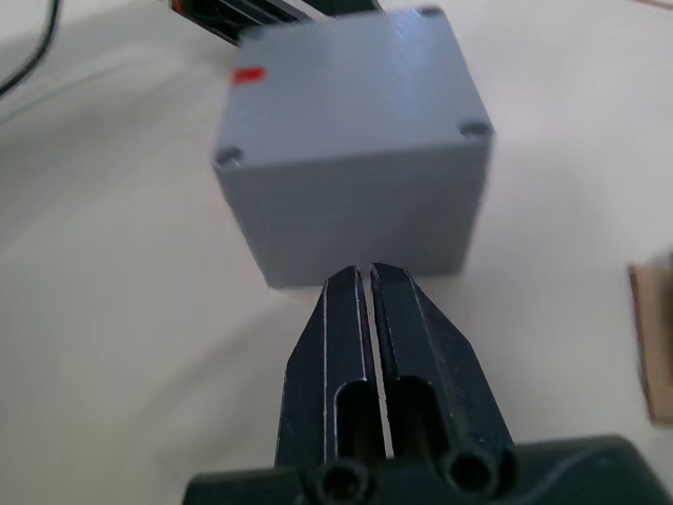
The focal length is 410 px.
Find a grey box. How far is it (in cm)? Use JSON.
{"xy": [380, 160], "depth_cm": 9.2}
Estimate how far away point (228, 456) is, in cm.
10.6
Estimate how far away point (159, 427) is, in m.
0.112
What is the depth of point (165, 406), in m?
0.115
